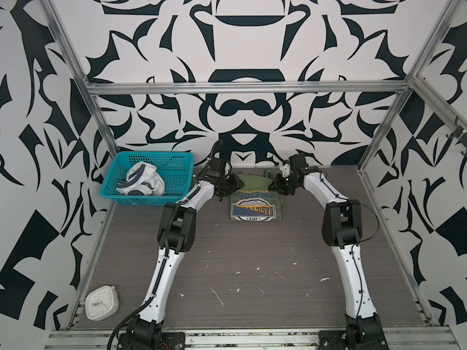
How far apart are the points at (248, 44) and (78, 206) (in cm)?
83.9
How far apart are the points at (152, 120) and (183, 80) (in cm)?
24.0
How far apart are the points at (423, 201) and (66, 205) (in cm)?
124.2
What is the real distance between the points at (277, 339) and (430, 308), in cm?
54.5
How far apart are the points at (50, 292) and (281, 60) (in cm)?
108.2
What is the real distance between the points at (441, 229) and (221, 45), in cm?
94.2
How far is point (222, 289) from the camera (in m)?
0.864
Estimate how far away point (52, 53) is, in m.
0.810
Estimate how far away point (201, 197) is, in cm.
78.8
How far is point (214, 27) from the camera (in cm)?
81.6
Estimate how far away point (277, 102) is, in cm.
103.1
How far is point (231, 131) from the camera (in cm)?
111.9
